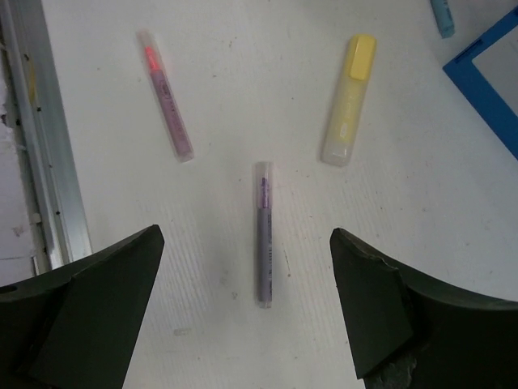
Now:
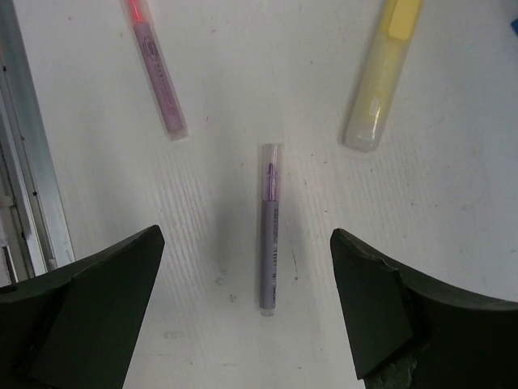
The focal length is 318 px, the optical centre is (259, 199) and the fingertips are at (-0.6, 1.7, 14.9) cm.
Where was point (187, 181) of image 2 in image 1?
[194, 195]
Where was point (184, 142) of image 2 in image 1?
[192, 162]
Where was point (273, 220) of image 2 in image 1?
[267, 224]
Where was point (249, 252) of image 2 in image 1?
[248, 253]
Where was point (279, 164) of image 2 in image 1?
[270, 179]
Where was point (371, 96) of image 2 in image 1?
[340, 122]
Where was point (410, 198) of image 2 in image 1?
[379, 204]
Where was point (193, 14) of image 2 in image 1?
[197, 63]
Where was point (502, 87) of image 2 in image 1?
[443, 114]
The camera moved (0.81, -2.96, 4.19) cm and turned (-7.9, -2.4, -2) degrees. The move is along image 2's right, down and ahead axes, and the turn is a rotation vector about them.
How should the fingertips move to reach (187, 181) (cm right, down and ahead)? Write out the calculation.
Same point in image 1: (194, 195)
Lens distortion: small
Without the rotation = (194, 195) rotated by (7.9, 2.4, 2) degrees = (208, 149)
Disparity in y = 149 - 181 = -32 px
Pixels from centre = 149 - 199 = -50 px
Depth = (focal length · move down - pixels from centre · move ahead) / disparity = (318 · (-2.96) - (-50) · 4.19) / (-32) = (-941.28 - (-209.5)) / (-32) = -731.78 / (-32) = 22.9 cm
Right of the camera = (x - centre x) · depth / focal length = (187 - 259) · 22.9 / 318 = -5.2 cm
Down from the camera = (y - centre y) · depth / focal length = (181 - 199) · 22.9 / 318 = -1.3 cm
Offset = (right, down, depth) - fingertips = (-5.2, -1.3, 22.9) - (-0.6, 1.7, 14.9) = (-4.6, -3.0, 8.0) cm
Between the fingers? no
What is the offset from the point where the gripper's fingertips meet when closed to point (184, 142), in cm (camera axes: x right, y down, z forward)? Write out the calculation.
Same point in image 1: (192, 162)
Lens distortion: small
Without the rotation = (192, 162) rotated by (7.9, 2.4, 2) degrees = (206, 115)
Disparity in y = 115 - 142 = -27 px
Pixels from centre = 115 - 199 = -84 px
Depth = (focal length · move down - pixels from centre · move ahead) / disparity = (318 · (-2.96) - (-84) · 4.19) / (-27) = (-941.28 - (-351.96)) / (-27) = -589.32 / (-27) = 21.8 cm
Right of the camera = (x - centre x) · depth / focal length = (184 - 259) · 21.8 / 318 = -5.1 cm
Down from the camera = (y - centre y) · depth / focal length = (142 - 199) · 21.8 / 318 = -3.9 cm
Offset = (right, down, depth) - fingertips = (-5.1, -3.9, 21.8) - (-0.6, 1.7, 14.9) = (-4.5, -5.6, 6.9) cm
Between the fingers? no
